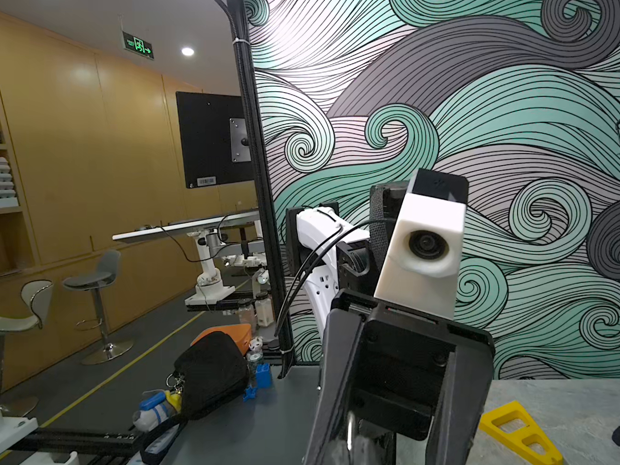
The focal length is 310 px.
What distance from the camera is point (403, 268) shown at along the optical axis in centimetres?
16.7

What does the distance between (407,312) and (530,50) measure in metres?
0.699

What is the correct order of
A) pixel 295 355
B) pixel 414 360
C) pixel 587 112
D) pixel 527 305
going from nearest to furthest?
pixel 414 360
pixel 587 112
pixel 527 305
pixel 295 355

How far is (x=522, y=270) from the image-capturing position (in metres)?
0.664

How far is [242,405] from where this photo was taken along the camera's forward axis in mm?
706

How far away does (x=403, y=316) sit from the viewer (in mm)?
171

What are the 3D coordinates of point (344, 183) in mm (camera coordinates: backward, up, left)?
(-756, 113, -91)

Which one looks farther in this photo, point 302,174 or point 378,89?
point 302,174

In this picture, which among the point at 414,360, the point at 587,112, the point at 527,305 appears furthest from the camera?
the point at 527,305

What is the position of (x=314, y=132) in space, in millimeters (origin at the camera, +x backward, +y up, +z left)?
(-753, 227, -16)

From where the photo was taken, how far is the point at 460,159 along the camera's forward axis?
66.4 centimetres

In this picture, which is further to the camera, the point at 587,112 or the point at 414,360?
the point at 587,112

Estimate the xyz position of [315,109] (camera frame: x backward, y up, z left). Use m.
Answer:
(-0.741, 0.275, -0.018)

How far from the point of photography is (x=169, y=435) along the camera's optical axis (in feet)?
2.110

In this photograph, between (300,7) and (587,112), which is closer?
(587,112)

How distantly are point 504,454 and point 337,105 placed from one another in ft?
2.325

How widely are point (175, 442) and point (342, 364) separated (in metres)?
0.642

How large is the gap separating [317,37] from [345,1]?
0.092m

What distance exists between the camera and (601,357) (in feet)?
2.102

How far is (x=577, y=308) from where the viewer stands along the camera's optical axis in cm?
64.0

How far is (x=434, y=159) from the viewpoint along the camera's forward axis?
2.237ft

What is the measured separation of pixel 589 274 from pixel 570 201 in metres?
0.161

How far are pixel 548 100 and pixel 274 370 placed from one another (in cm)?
86.7
